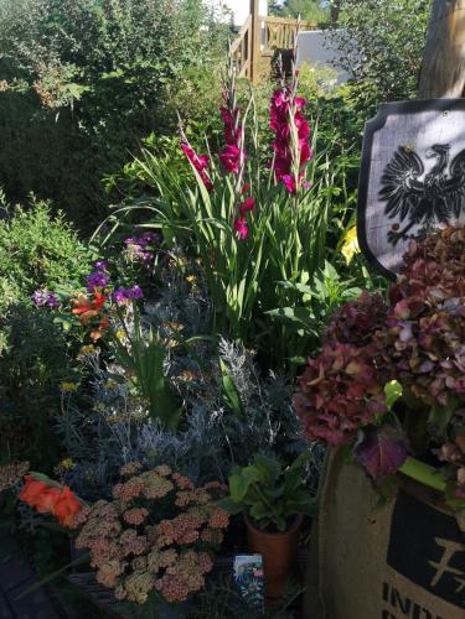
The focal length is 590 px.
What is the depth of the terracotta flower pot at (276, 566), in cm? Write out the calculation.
Endpoints: (300, 516), (268, 605)
Actual span ≈ 27.8 cm
Span in the image = sqrt((300 - 268)^2 + (605 - 516)^2) = 95 px
Depth = focal length * actual span / span in the image = 590 * 27.8 / 95 = 172.7 cm
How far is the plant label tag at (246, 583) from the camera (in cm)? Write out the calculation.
Endpoints: (251, 554), (253, 606)
Actual span ≈ 14.6 cm
Span in the image = sqrt((253 - 251)^2 + (606 - 554)^2) = 52 px
Depth = focal length * actual span / span in the image = 590 * 14.6 / 52 = 165.7 cm
